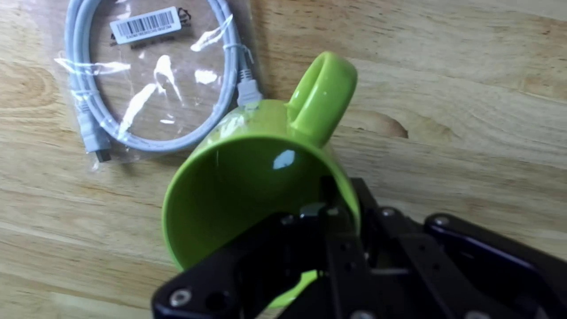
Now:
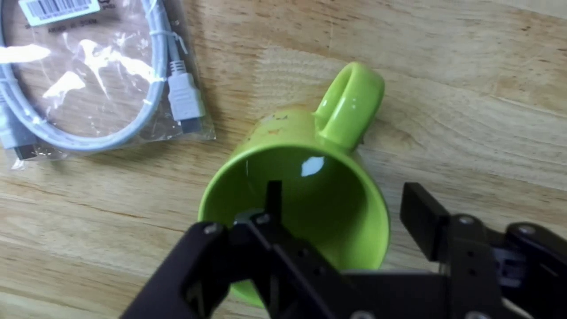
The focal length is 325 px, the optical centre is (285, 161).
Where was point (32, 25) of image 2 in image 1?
[118, 43]
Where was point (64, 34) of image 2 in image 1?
[144, 50]
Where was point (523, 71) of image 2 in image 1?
[546, 69]
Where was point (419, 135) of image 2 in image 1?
[457, 128]
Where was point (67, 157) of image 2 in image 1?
[138, 160]
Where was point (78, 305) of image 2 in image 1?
[137, 304]
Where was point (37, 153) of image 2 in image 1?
[112, 157]
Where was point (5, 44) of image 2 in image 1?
[90, 60]
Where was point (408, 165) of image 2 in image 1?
[448, 155]
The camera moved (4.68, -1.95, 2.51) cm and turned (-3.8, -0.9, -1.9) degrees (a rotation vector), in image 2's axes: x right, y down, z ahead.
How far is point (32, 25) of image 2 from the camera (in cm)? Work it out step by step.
Same point in image 1: (118, 43)
Lens distortion: small
With the camera's turn undone = (118, 43) rotated by (3.8, 0.9, 1.9) degrees = (124, 13)
Shift in x = 124 - 32 = 92 px
Pixels from centre = 124 - 285 = -161 px
Depth = (focal length * move right - pixels from centre * move ahead) / shift = (325 * 4.68 - (-161) * 2.51) / 92 = (1521 - (-404.11)) / 92 = 1925.11 / 92 = 20.9 cm
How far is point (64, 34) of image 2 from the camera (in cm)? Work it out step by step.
Same point in image 1: (144, 50)
Lens distortion: small
With the camera's turn undone = (144, 50) rotated by (3.8, 0.9, 1.9) degrees = (151, 22)
Shift in x = 151 - 64 = 87 px
Pixels from centre = 151 - 285 = -134 px
Depth = (focal length * move right - pixels from centre * move ahead) / shift = (325 * 4.68 - (-134) * 2.51) / 87 = (1521 - (-336.34)) / 87 = 1857.34 / 87 = 21.3 cm
